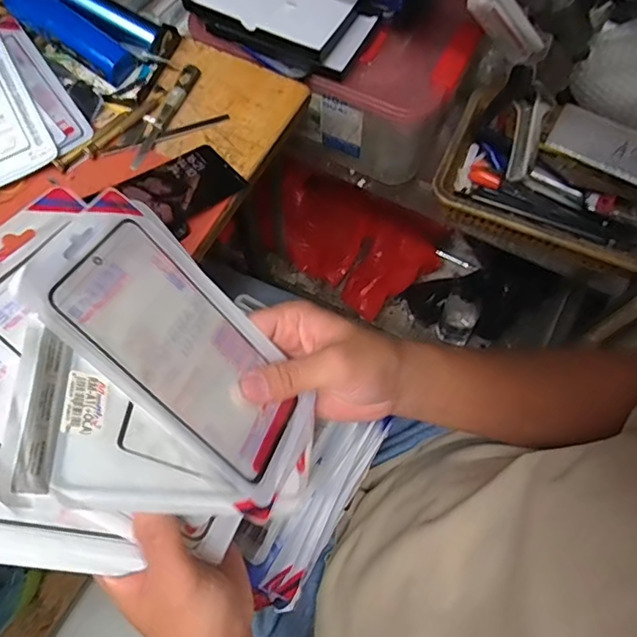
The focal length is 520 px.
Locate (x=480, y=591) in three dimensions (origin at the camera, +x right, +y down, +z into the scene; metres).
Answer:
(0.093, 0.158, 0.305)

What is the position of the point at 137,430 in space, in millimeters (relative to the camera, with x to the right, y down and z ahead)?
(-93, 57, 263)

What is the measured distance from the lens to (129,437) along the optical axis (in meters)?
0.26

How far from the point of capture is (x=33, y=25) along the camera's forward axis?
507 millimetres

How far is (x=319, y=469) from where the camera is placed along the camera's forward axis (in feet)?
1.41

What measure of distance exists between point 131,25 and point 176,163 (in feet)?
0.53

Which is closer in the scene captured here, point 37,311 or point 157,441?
point 37,311

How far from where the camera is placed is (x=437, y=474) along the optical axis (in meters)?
0.41

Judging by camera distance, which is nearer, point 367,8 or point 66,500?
point 66,500

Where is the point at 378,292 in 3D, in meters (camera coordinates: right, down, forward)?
(0.115, -0.050, 1.034)

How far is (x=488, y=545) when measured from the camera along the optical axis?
0.32 meters

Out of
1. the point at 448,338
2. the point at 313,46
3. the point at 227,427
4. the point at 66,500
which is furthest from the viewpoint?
the point at 448,338

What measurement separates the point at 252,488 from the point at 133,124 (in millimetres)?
387

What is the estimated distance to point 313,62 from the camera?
0.55m

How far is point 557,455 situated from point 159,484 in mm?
238

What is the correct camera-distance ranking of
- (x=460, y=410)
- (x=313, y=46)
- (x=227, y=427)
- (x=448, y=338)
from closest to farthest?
(x=227, y=427), (x=460, y=410), (x=313, y=46), (x=448, y=338)

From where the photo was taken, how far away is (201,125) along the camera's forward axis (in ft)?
1.70

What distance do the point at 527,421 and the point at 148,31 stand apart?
0.50m

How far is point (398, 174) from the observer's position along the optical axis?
2.197 feet

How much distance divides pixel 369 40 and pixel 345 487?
18.64 inches

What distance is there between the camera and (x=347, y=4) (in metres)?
0.57

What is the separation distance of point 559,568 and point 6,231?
32.3cm
